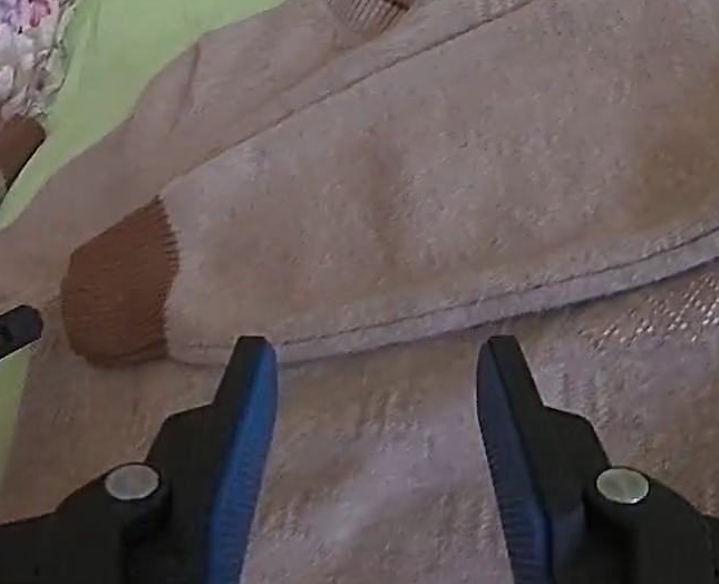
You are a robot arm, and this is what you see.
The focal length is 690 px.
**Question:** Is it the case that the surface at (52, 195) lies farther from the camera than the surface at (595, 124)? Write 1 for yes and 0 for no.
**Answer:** 1

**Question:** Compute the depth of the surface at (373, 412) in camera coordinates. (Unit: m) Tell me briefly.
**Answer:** Looks like 0.223 m.

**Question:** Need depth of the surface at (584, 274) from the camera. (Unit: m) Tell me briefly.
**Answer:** I'd say 0.203 m.

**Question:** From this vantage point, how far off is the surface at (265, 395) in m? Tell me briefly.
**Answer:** Roughly 0.112 m from the viewpoint.

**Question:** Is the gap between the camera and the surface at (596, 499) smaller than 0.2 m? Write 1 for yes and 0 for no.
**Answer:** 1

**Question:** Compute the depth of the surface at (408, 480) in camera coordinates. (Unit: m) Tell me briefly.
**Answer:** Looks like 0.206 m.

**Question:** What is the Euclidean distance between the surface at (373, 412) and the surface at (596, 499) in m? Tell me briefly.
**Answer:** They're about 0.147 m apart.

